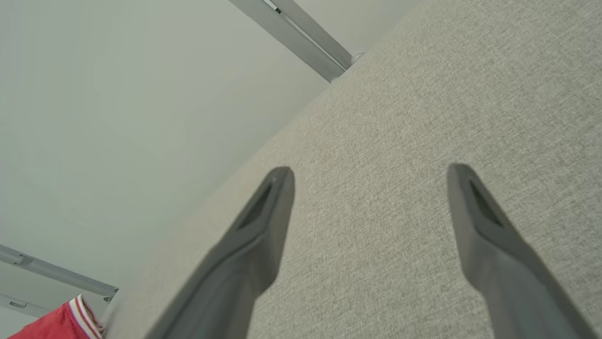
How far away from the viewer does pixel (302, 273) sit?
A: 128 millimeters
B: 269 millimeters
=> B: 269 millimeters
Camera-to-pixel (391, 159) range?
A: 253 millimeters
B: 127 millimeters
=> A: 253 millimeters
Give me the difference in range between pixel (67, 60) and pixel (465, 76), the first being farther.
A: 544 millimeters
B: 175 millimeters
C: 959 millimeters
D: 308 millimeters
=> A: 544 millimeters
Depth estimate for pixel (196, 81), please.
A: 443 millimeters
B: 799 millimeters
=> B: 799 millimeters
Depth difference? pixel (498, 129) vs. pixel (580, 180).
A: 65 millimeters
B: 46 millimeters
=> B: 46 millimeters
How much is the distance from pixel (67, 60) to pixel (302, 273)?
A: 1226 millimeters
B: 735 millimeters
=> B: 735 millimeters
